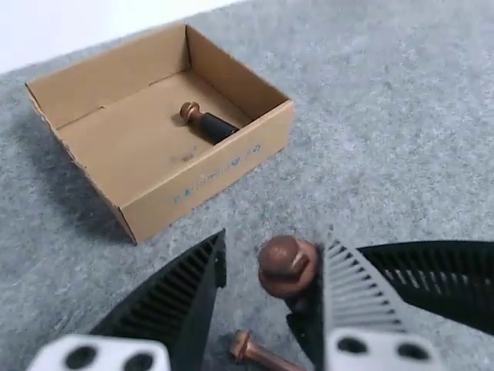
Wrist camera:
Looking at the copper bolt at (191, 114), how wide is it?
Answer:
1.9 cm
the copper-coloured hex-head bolt at (287, 259) how wide
Answer:
1.9 cm
Which one's further back, the copper-coloured hex-head bolt at (287, 259) or the copper bolt at (191, 114)?
Answer:
The copper bolt
